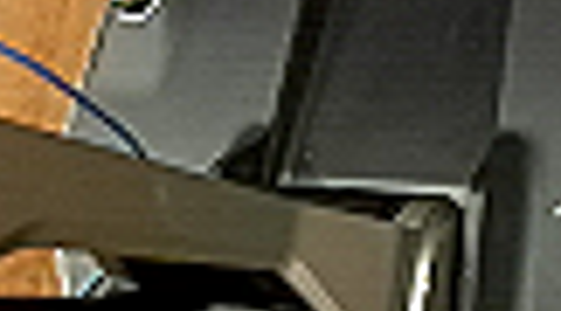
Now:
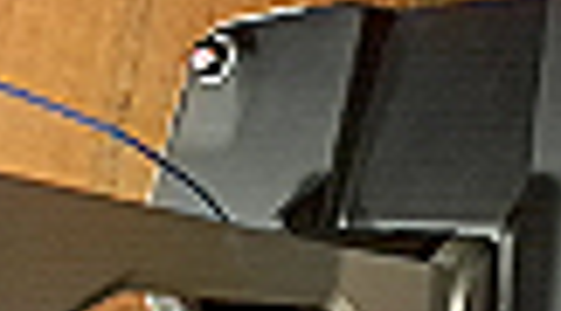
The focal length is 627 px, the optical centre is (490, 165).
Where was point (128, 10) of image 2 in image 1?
out of view
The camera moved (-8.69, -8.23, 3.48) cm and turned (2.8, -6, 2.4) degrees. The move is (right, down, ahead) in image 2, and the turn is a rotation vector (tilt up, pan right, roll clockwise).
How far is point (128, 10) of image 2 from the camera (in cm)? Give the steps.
In image 1: out of view, so can't triangulate
Depth ≈ 115.7 cm
